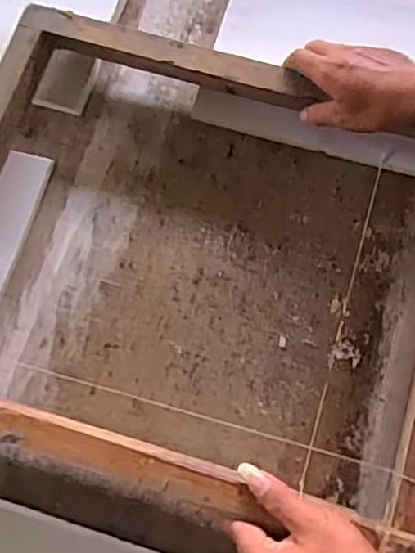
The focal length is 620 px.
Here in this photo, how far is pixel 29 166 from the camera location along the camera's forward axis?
0.651 meters

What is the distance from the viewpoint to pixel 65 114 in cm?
66.4

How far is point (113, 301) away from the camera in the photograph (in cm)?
63.6

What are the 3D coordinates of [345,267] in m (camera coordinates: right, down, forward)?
(0.136, -0.009, 0.604)

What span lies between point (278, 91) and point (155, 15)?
0.186 m

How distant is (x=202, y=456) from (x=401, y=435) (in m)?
0.180

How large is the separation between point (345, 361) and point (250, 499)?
145 mm

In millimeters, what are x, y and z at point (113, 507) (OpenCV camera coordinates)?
(-81, 202, 622)

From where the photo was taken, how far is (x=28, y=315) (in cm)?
64.0

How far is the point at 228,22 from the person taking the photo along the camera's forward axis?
2.025 ft

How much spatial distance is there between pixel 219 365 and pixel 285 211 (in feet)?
0.526

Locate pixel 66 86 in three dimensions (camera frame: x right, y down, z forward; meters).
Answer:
(-0.148, -0.202, 0.651)

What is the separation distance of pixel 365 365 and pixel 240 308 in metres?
0.130

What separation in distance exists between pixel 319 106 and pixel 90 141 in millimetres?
246

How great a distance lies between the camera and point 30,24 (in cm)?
62.0

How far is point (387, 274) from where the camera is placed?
598 mm

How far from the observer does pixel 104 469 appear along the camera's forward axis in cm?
56.6

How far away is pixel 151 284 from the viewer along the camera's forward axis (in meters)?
0.633
